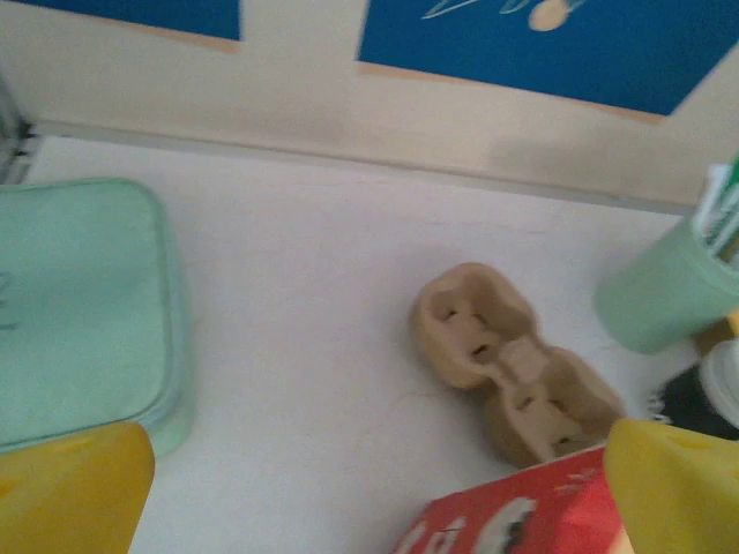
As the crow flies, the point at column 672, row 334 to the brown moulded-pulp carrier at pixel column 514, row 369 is 23 centimetres.
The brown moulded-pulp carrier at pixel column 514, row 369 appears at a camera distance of 39 centimetres.
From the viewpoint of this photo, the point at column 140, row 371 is 32 centimetres away.
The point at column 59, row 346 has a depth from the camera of 31 centimetres.
